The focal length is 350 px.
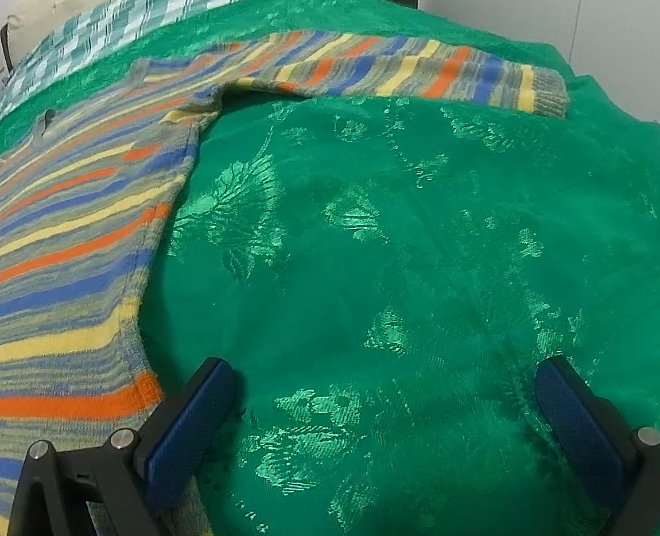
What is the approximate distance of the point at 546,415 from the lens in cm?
8.2

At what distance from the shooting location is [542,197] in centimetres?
13.0

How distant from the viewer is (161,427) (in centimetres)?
7.3

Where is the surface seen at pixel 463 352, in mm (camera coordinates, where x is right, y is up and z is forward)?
(39, -26, 99)

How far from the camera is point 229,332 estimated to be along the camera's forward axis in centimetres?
11.2

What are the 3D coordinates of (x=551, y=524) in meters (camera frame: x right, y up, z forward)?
(0.056, -0.071, 0.062)

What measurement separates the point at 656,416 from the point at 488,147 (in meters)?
0.137

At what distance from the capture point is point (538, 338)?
9.8 cm

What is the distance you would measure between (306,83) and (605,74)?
0.981 metres

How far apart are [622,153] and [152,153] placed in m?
0.277

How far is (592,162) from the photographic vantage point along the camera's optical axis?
0.436ft

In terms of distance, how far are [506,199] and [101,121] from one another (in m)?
0.326

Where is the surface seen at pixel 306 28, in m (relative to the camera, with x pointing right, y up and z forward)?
(-0.038, 0.276, 0.343)

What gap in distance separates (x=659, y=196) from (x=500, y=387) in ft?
0.445

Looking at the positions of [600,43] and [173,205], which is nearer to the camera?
[173,205]

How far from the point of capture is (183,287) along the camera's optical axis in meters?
0.125

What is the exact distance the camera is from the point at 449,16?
1308 millimetres

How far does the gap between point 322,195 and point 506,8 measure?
53.80 inches

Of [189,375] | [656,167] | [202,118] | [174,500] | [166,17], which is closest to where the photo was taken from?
[174,500]

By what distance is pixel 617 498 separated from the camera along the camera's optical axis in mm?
42

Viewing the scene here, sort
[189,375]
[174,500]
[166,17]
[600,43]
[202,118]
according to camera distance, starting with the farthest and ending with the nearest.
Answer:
[166,17]
[600,43]
[202,118]
[189,375]
[174,500]

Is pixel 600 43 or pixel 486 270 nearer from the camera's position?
pixel 486 270

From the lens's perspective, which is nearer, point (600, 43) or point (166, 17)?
point (600, 43)
